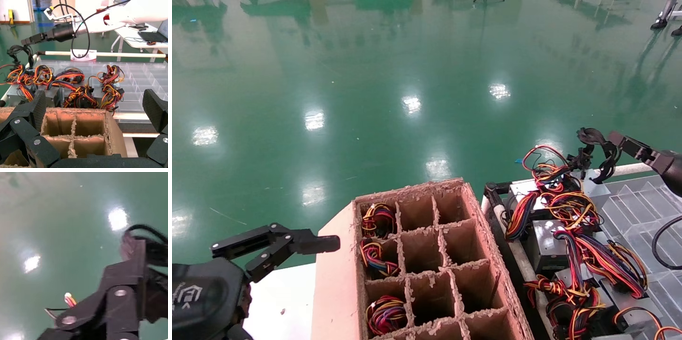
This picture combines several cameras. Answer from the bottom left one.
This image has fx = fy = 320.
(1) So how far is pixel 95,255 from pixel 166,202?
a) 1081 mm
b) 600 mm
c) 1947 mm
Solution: b
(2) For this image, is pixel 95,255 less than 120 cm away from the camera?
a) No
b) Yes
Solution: a
